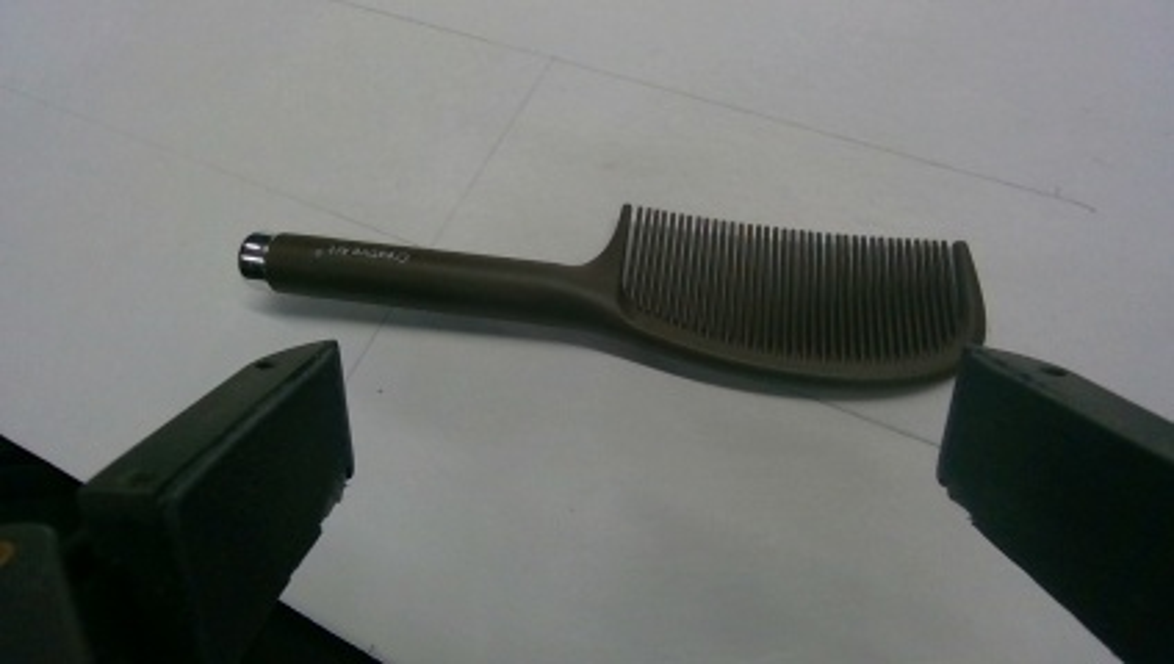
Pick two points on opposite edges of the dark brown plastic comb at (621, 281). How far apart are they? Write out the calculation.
Real size ≈ 22.0 cm
Opposite edges: (246, 239), (983, 323)
Size in the image = √((983 - 246)² + (323 - 239)²) = 742 px
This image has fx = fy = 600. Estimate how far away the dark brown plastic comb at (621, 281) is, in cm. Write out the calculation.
Depth = focal length · real size / size in the image = 600 · 22.0 / 742 = 17.8 cm
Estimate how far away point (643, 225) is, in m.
0.191
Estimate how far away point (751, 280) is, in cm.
18.0
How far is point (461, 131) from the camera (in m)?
0.220
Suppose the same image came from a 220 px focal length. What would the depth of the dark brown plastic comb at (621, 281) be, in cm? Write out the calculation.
Depth = focal length · real size / size in the image = 220 · 22.0 / 742 = 6.5 cm
